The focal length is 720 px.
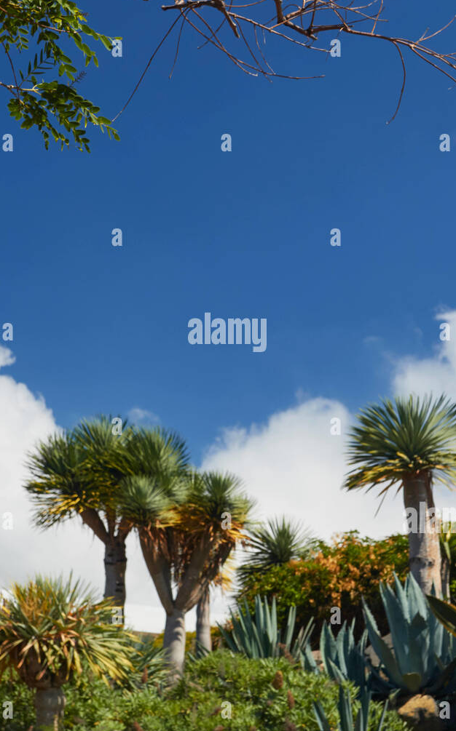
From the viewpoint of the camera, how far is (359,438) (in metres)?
11.4

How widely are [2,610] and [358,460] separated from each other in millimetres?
6495

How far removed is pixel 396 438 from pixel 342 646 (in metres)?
4.02

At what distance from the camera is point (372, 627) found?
24.1 feet

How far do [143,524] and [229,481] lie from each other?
1.91 m

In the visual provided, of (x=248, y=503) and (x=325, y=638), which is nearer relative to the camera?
(x=325, y=638)

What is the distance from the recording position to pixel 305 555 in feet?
51.3

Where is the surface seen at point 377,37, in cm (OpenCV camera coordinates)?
(84, -183, 404)

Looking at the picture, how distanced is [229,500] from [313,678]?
797 cm

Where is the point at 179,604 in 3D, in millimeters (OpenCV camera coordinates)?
(-968, 4774, 14421)

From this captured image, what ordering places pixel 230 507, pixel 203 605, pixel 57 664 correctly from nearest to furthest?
pixel 57 664, pixel 230 507, pixel 203 605

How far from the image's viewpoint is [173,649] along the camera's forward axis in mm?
13998

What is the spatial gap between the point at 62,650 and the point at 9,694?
63.1 inches

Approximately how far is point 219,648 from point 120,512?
6.44 meters

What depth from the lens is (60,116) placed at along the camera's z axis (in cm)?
496

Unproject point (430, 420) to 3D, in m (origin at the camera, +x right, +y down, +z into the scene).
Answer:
(3.08, 0.83, 11.02)

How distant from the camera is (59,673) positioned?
5.95 metres

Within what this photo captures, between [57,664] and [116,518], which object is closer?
[57,664]

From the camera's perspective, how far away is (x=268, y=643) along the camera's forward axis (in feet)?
27.2

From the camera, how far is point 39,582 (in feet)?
20.9

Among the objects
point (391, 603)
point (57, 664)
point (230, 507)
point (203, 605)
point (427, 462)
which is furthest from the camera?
point (203, 605)

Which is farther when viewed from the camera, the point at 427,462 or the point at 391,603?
the point at 427,462

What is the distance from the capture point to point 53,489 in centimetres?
1654
